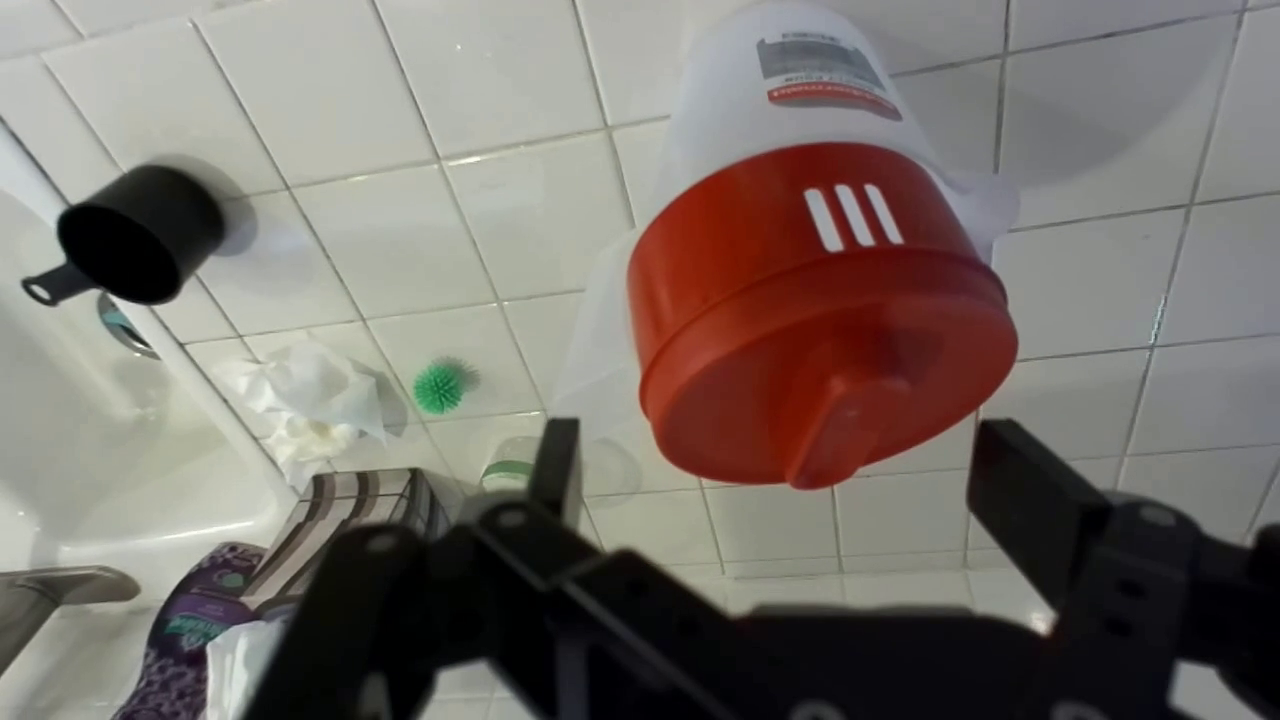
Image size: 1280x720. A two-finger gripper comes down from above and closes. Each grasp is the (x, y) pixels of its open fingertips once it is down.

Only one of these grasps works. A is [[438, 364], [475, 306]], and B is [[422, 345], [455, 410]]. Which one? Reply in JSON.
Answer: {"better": "B", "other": "finger_hits_object"}

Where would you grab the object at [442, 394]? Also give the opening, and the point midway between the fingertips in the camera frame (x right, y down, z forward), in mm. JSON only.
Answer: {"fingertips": [[410, 365], [476, 393]], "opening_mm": 55, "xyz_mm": [-158, 15, 584]}

